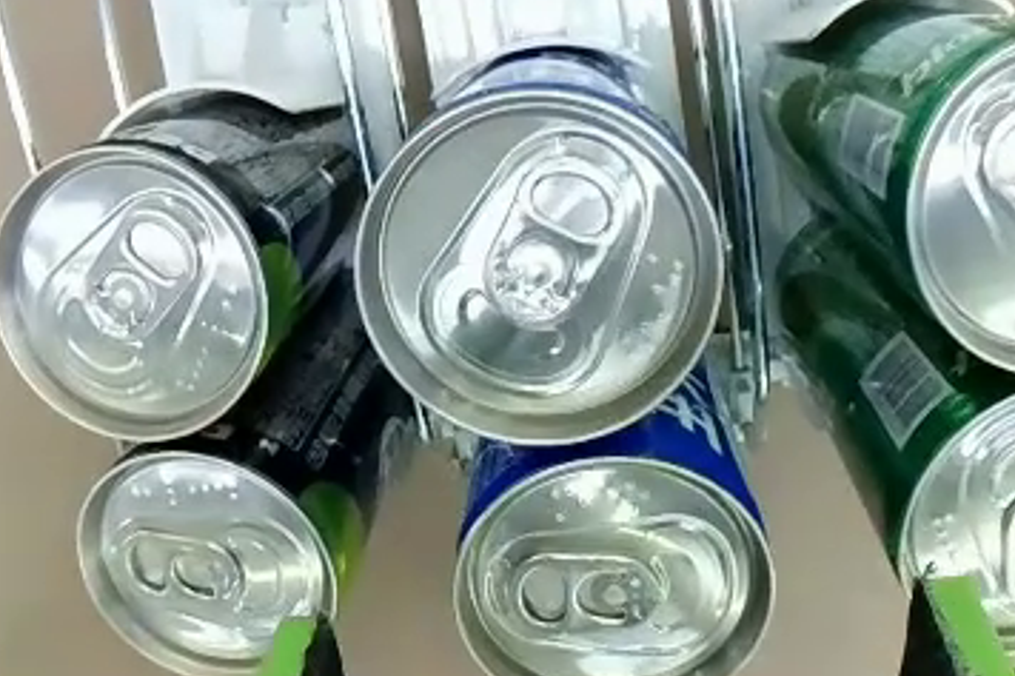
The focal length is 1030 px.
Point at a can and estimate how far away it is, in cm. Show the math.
Location: (537, 241)
Edge pixels: (370, 335), (694, 173)
Size in the image = √((694 − 370)² + (335 − 173)²) = 362 px
Physical size ≈ 5.1 cm
Distance from the camera = focal length × physical size ÷ size in the image = 1030 × 5.1 ÷ 362 = 14.5 cm
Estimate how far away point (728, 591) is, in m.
0.160
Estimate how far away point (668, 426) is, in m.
0.163
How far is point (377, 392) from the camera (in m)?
0.231
